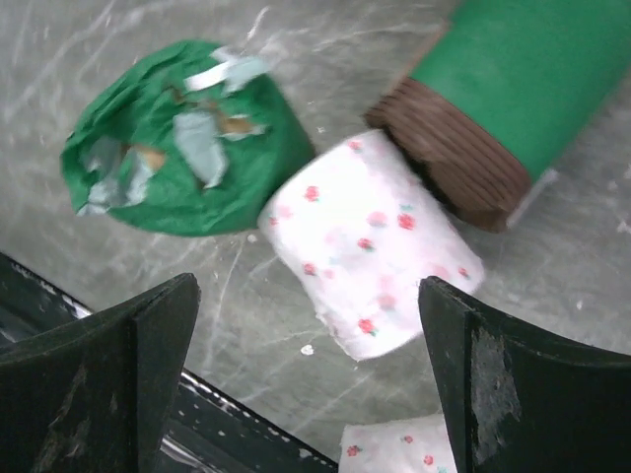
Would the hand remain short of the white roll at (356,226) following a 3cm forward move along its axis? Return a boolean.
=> True
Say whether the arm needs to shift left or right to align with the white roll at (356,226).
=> Right
